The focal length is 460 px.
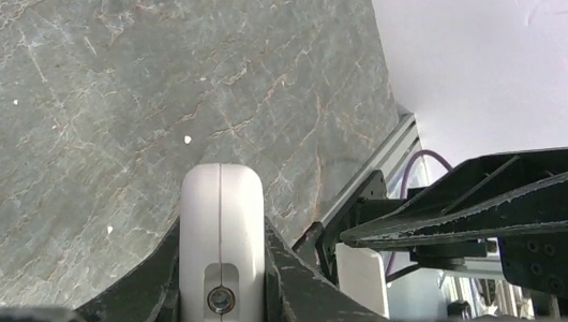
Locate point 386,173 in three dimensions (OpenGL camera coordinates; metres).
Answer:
(0.146, -0.018, -0.692)

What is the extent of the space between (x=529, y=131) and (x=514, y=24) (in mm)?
164

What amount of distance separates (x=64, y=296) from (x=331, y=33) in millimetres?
446

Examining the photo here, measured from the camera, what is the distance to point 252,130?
42.7cm

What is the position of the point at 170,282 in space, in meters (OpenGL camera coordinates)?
(-0.024, -0.026, -0.095)

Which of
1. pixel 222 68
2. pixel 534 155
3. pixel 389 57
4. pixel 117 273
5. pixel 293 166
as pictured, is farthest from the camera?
pixel 389 57

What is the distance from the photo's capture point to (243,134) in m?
0.416

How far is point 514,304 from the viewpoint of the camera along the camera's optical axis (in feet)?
3.656

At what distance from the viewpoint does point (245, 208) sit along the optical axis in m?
0.090

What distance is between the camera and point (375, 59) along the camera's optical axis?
0.705 m

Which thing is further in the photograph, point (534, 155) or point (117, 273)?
point (117, 273)

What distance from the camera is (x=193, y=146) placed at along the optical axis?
0.360 metres

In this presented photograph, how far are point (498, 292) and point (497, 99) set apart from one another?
54.9 centimetres

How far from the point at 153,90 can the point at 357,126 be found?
0.352 meters

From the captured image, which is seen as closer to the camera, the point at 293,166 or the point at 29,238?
the point at 29,238

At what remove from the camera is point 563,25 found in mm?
670

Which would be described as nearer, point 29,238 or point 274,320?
point 274,320

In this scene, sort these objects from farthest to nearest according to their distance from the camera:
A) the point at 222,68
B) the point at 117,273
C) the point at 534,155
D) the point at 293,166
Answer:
the point at 293,166 > the point at 222,68 > the point at 117,273 > the point at 534,155

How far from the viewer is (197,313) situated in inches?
3.28

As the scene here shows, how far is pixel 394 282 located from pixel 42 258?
52.9cm

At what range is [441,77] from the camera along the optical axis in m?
0.772

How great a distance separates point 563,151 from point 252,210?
14.4cm

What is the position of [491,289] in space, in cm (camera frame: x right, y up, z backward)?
(45.5, -28.5, -107.5)
